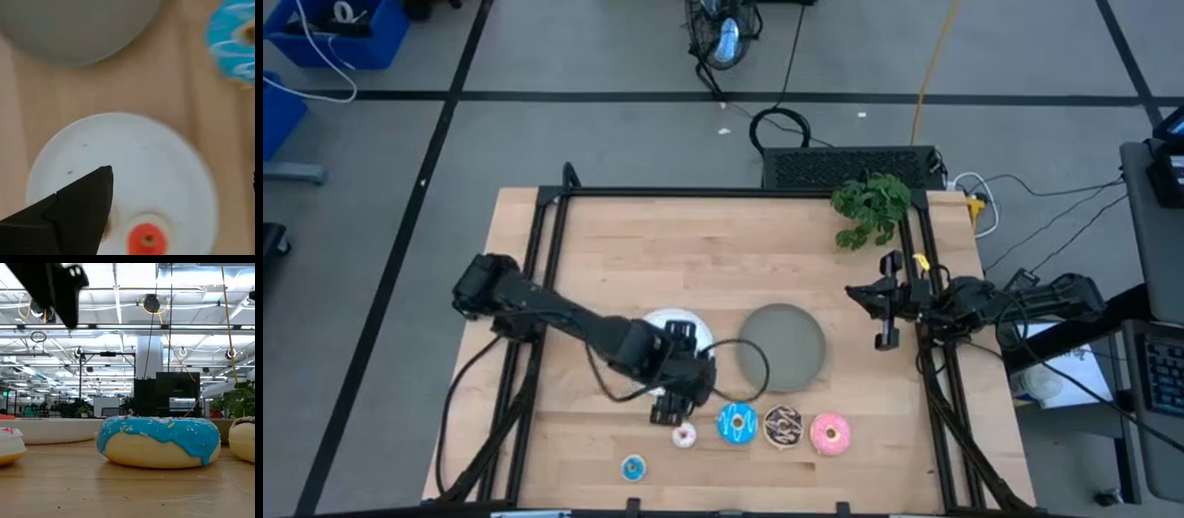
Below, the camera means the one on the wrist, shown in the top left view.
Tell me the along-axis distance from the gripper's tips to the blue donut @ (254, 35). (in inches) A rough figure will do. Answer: The forward distance from the fingertips along the gripper's axis to the blue donut @ (254, 35) is 5 in.
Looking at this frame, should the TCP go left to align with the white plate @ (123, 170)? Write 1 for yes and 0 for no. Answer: 1
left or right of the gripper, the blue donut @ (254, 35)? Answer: To bring the tool in line with the blue donut @ (254, 35), nudge it right.
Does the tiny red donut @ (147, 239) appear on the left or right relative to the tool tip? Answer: The lateral correction needed for the tiny red donut @ (147, 239) is to the left.
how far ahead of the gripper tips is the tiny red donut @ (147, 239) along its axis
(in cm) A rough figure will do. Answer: Along the gripper's pointing direction, the tiny red donut @ (147, 239) lies ahead of the fingertips by 9 cm.
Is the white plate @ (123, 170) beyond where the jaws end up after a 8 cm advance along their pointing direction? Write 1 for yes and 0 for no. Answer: 1
